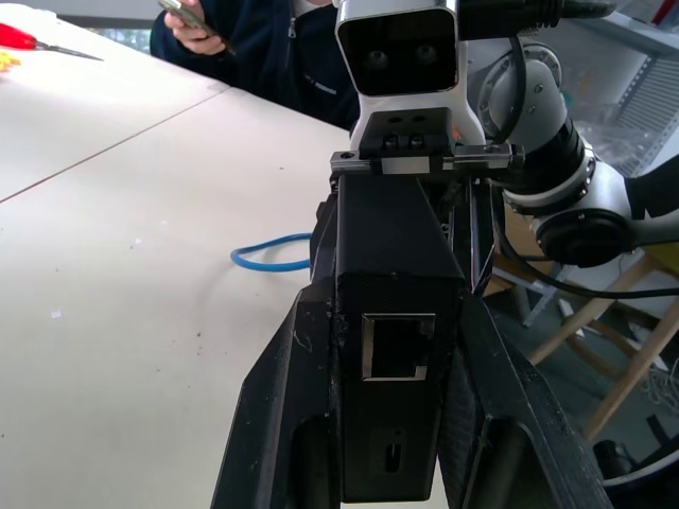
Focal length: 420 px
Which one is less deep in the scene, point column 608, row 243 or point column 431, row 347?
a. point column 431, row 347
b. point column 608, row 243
a
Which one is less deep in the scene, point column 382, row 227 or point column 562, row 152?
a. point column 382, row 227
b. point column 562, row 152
a
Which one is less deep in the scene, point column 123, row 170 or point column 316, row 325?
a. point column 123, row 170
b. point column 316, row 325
b
